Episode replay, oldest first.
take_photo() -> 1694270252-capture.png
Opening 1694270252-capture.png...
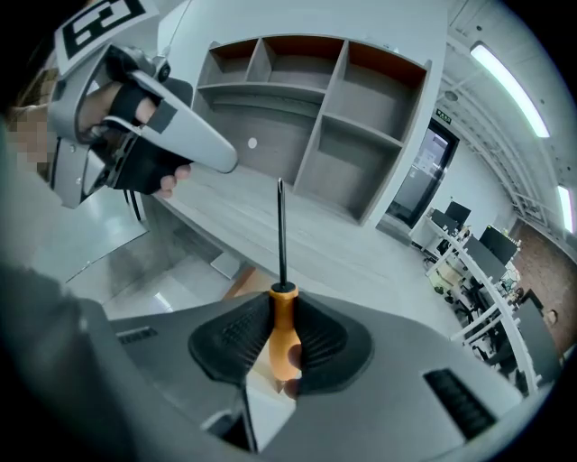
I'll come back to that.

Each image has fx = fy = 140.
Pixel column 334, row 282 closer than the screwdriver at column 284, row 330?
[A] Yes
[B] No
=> [B] No
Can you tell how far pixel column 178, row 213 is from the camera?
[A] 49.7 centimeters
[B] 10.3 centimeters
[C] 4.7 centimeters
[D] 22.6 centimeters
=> [D] 22.6 centimeters
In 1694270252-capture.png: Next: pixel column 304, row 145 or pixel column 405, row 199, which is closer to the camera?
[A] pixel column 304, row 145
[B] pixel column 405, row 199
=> [A] pixel column 304, row 145
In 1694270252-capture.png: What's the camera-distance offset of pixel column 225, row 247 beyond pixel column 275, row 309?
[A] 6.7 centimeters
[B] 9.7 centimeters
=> [B] 9.7 centimeters
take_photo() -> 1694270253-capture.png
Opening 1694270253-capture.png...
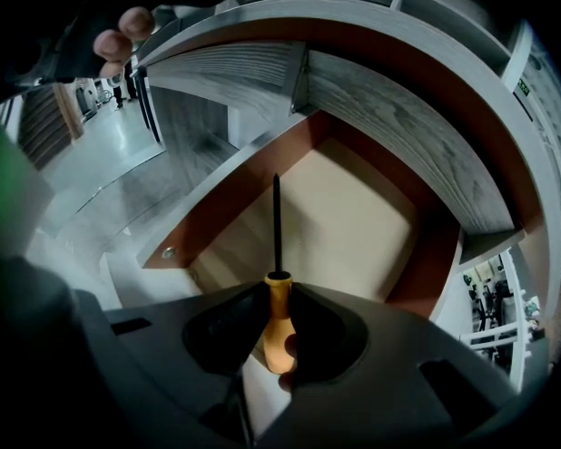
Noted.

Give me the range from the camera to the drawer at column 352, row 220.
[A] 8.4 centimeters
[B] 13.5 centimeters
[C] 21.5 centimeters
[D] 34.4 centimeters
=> [B] 13.5 centimeters
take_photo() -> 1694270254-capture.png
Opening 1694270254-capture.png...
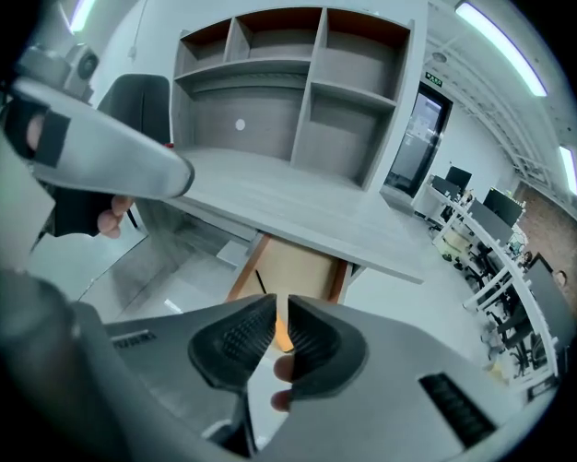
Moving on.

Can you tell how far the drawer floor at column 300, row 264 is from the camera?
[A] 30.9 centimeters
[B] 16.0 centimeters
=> [A] 30.9 centimeters
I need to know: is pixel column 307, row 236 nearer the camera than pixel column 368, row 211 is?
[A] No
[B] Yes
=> [B] Yes
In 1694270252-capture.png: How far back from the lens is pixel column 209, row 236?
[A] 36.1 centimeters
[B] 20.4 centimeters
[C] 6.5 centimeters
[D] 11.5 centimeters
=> [B] 20.4 centimeters
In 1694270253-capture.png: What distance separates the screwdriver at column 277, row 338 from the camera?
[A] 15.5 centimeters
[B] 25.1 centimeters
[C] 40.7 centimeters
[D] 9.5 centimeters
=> [D] 9.5 centimeters
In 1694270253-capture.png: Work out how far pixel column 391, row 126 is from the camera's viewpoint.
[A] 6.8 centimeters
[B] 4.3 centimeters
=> [A] 6.8 centimeters
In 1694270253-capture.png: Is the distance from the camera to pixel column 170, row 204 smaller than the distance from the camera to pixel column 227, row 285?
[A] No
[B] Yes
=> [A] No
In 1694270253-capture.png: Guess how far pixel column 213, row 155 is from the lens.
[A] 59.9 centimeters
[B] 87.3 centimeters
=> [A] 59.9 centimeters
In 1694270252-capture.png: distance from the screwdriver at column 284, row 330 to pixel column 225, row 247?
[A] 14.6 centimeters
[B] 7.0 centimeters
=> [A] 14.6 centimeters
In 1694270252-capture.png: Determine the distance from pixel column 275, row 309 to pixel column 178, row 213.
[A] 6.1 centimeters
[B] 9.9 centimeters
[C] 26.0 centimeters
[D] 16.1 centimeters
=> [C] 26.0 centimeters
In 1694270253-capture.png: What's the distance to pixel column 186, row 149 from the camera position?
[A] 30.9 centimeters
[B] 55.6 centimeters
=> [B] 55.6 centimeters
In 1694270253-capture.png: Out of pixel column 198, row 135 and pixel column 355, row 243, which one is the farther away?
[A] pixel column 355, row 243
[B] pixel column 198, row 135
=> [B] pixel column 198, row 135
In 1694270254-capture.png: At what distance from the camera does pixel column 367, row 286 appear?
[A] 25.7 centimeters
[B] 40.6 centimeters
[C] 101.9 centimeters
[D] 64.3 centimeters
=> [D] 64.3 centimeters
